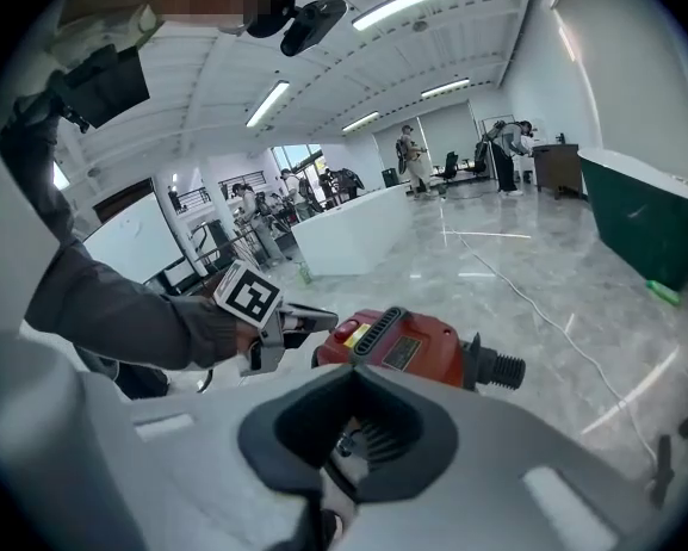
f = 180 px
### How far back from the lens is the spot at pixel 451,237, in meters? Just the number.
1.547

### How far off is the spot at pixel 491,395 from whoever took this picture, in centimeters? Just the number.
40.6

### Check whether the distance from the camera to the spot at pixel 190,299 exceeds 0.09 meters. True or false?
true

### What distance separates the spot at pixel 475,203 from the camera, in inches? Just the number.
92.3

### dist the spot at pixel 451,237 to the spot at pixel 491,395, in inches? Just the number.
58.5

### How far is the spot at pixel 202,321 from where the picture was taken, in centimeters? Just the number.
19.0

